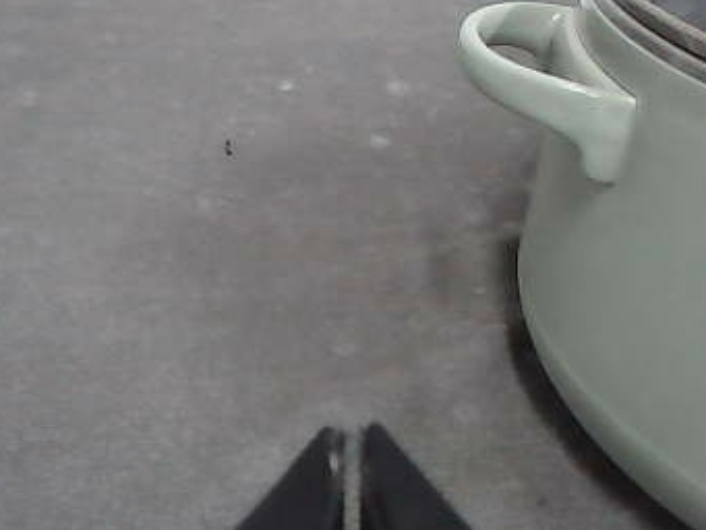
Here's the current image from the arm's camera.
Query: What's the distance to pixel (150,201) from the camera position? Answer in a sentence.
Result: It's roughly 424 mm from the lens.
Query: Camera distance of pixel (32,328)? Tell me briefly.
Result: Around 343 mm.
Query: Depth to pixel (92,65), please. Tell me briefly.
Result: Approximately 552 mm.
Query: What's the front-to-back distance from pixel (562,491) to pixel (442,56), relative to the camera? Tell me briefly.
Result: Something like 308 mm.
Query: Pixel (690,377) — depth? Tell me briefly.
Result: Roughly 236 mm from the viewpoint.
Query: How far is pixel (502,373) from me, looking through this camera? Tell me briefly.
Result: Close to 335 mm.
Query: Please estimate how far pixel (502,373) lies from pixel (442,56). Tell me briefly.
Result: Somewhere around 314 mm.
